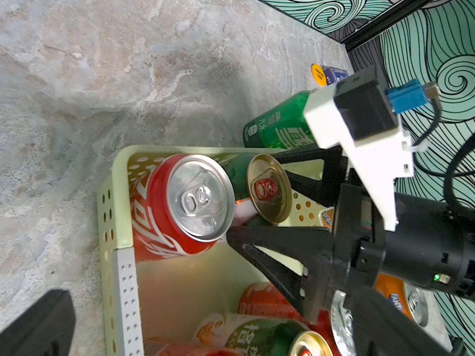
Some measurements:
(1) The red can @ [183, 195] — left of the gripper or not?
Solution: Yes.
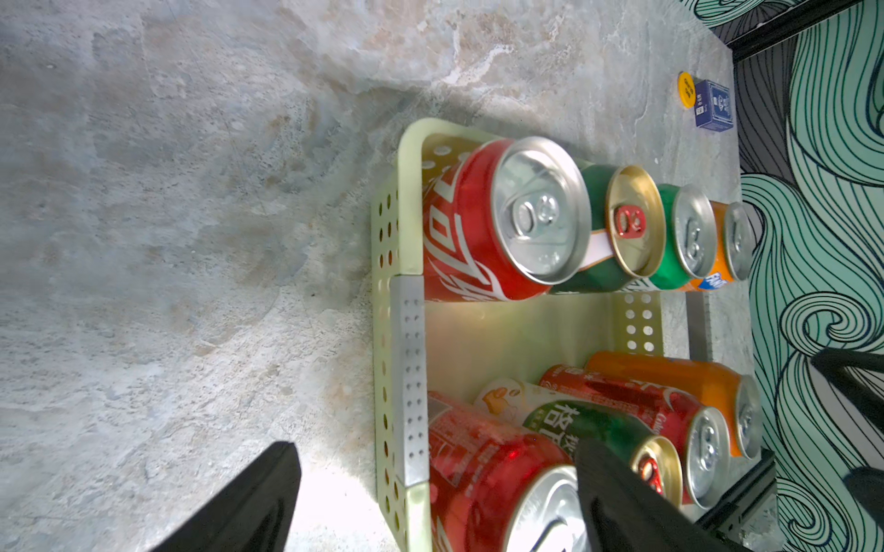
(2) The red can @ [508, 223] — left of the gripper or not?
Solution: No.
